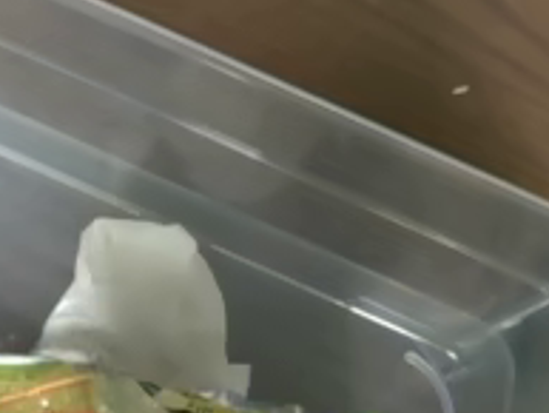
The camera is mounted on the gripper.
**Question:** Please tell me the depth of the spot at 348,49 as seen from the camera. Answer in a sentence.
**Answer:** In this image, the depth of the spot at 348,49 is roughly 357 mm.

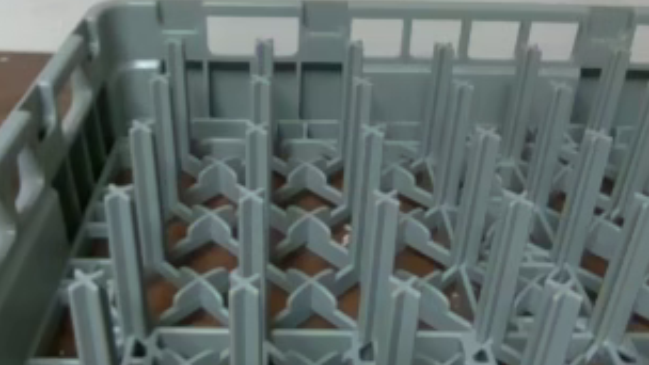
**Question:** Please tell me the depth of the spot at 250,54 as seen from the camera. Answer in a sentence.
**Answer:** In this image, the depth of the spot at 250,54 is roughly 471 mm.

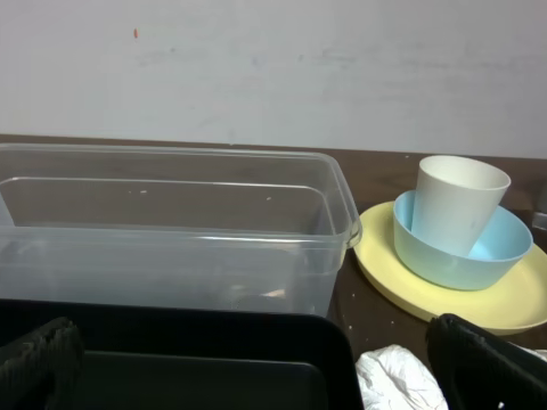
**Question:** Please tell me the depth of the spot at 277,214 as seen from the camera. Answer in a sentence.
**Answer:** In this image, the depth of the spot at 277,214 is roughly 375 mm.

